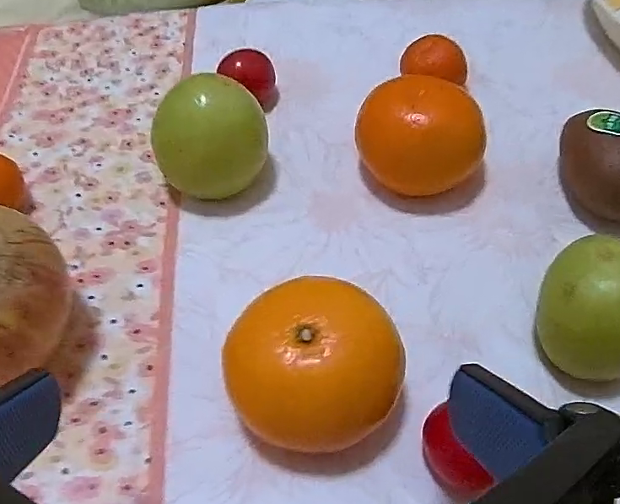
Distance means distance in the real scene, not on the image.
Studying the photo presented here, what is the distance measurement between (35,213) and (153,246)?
67 millimetres

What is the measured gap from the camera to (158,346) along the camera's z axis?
23.9cm

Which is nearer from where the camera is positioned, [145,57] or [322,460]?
[322,460]

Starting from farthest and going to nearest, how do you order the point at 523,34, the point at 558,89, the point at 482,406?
the point at 523,34, the point at 558,89, the point at 482,406

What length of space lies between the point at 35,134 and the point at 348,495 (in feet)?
0.818

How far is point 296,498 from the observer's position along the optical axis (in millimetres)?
201

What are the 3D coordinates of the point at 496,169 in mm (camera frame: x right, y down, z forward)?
(91, -40, 297)

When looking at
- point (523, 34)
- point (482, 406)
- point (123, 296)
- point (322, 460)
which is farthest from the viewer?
point (523, 34)

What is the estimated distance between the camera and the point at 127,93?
0.339 m

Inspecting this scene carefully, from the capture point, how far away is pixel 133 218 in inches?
11.03

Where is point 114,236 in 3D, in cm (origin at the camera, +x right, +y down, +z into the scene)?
(-8.7, -0.7, 27.3)

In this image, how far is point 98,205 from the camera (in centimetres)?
28.6

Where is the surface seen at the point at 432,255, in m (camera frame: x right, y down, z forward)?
(0.052, 0.002, 0.265)

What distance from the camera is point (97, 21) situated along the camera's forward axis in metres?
0.386

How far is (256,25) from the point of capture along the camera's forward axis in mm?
381

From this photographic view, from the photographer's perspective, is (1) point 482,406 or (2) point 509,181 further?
(2) point 509,181

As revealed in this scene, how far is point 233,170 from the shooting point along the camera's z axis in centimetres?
26.7

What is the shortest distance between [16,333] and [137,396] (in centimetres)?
5.4

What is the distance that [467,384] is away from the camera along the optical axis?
13.8cm

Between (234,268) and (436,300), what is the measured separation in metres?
0.084

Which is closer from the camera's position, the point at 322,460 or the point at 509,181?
the point at 322,460

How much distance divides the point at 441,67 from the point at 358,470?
0.672 feet

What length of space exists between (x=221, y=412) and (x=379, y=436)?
0.057 metres
